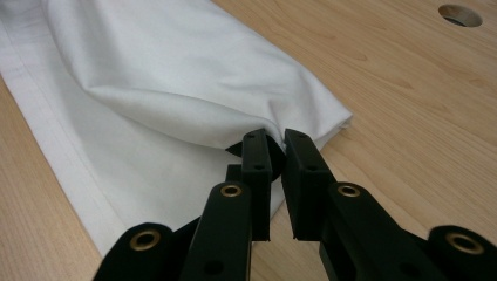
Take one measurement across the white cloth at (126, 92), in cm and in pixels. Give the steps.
Physical size ≈ 17.7 cm
Edges: (39, 143), (244, 26)
Apparent size = √((244 − 39)² + (143 − 26)²) = 236 px
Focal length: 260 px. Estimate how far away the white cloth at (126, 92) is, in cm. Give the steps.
Distance from the camera = focal length × physical size ÷ apparent size = 260 × 17.7 ÷ 236 = 19.5 cm
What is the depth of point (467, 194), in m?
0.180
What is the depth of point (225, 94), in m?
0.170
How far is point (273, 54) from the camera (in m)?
0.189
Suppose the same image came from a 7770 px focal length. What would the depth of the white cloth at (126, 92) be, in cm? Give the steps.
Distance from the camera = focal length × physical size ÷ apparent size = 7770 × 17.7 ÷ 236 = 582.8 cm
